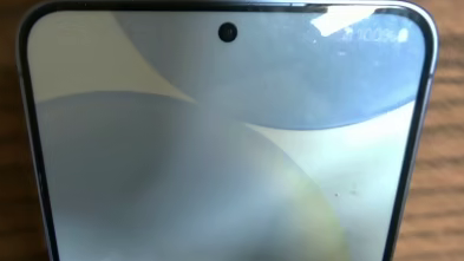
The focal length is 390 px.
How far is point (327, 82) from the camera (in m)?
0.069
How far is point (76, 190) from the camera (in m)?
0.075
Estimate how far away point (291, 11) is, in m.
0.065
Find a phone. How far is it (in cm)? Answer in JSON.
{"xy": [227, 110], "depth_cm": 7.0}
